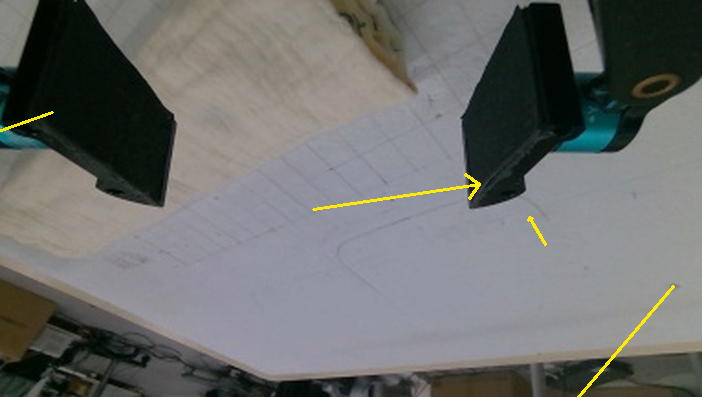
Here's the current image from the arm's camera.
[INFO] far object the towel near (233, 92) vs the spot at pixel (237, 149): spot at pixel (237, 149)
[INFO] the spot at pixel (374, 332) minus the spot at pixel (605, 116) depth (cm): 31.8
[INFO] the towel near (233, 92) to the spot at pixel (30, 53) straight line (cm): 9.9
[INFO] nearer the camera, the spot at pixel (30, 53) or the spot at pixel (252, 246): spot at pixel (30, 53)
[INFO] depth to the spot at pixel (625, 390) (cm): 202.2
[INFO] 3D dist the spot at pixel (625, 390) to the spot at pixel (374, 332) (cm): 232.5
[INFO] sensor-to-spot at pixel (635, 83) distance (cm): 6.0
